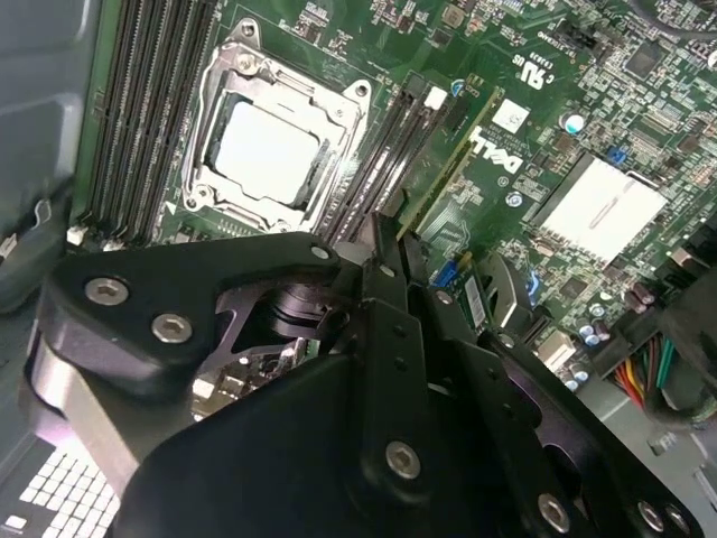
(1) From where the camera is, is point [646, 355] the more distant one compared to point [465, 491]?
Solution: Yes
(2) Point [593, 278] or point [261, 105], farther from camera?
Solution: Point [593, 278]
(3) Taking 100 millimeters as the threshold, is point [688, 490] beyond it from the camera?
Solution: Yes
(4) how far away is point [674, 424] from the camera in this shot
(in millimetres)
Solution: 208 millimeters
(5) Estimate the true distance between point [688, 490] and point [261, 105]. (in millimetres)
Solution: 267 millimeters
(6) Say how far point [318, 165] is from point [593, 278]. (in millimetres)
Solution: 163 millimeters
